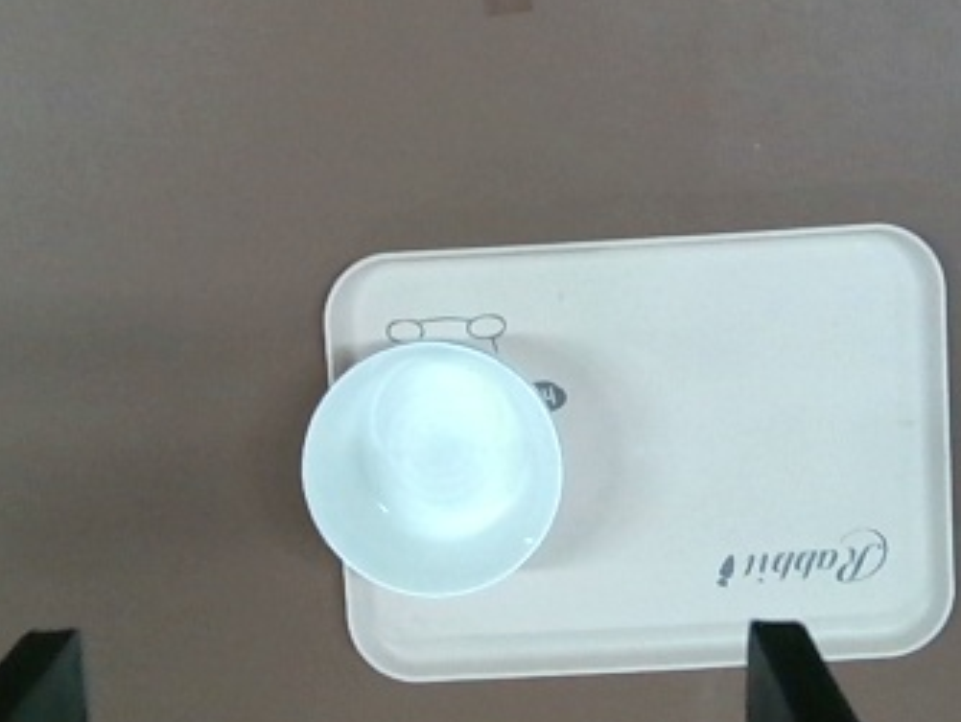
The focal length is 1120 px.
The white bowl at 430,444 lies roughly 38.7 cm from the fingertips.
